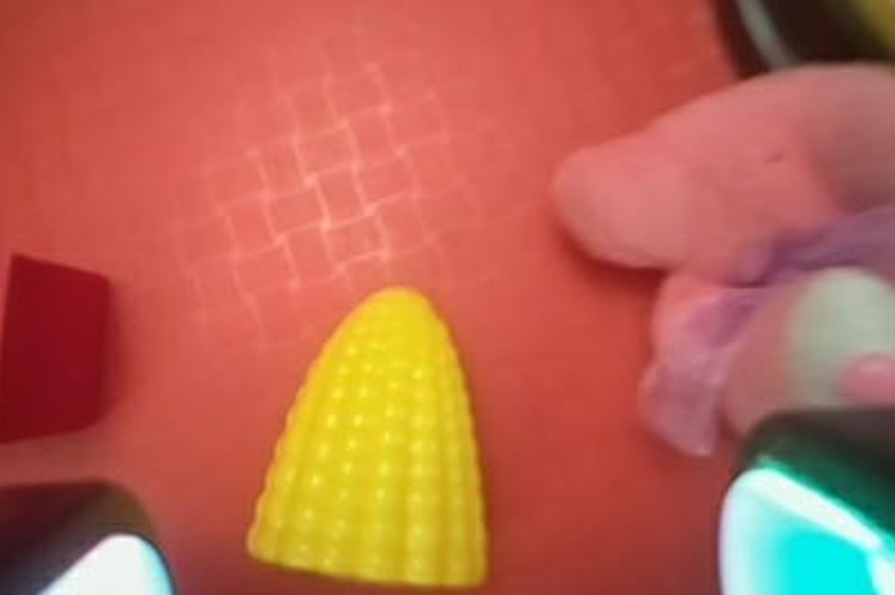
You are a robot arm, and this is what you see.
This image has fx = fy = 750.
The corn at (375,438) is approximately 2.9 centimeters in width.
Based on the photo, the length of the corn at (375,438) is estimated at 4.2 centimeters.
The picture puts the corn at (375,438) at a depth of 10.4 centimeters.
